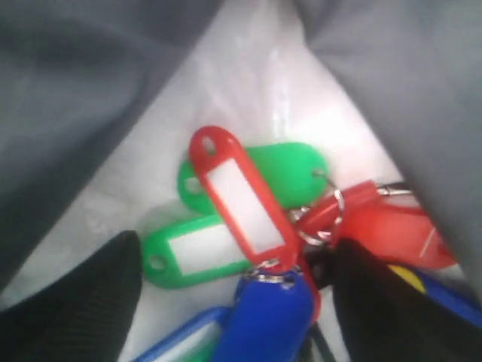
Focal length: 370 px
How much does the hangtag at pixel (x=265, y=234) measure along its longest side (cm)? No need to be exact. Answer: 5
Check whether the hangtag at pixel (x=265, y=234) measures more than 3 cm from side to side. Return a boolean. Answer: False
